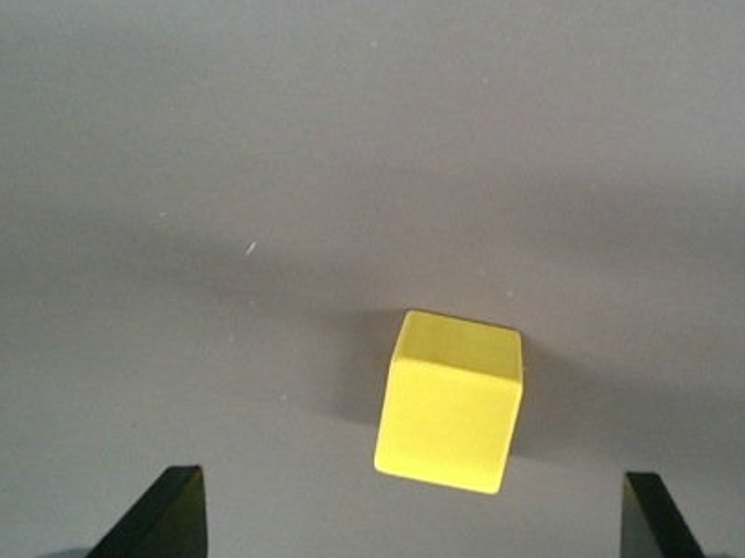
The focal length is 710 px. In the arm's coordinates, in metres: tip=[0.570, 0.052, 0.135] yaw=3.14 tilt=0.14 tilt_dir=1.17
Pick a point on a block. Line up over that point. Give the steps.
Block: at (448, 402)
Spot straight below the gripper: (456, 289)
Error right in the image ≈ 0.000 m
Error up in the image ≈ -0.028 m
Image right, in the arm's axes = (cos(yaw), sin(yaw)) = (cos(3.14), sin(3.14)) = (-1.000, 0.002)
Image up, in the arm's axes = (-sin(yaw), cos(yaw)) = (-0.002, -1.000)
Move = error right * image right + error up * image up = 0.000 * (-1.000, 0.002) + (-0.028) * (-0.002, -1.000) = (0.000, 0.028) m
Goal = tip + move = (0.570, 0.052) + (0.000, 0.028) = (0.570, 0.080) m
Distance to move = sqrt(0.000^2 + 0.028^2) = 0.028 m
Lined up already (within 0.02 m)? 0.028 >= 0.02, so no
